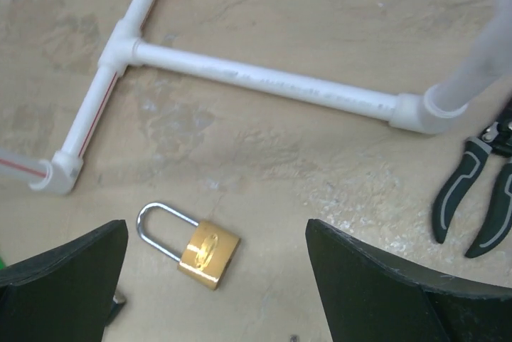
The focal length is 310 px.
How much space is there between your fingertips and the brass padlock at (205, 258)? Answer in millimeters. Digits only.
166
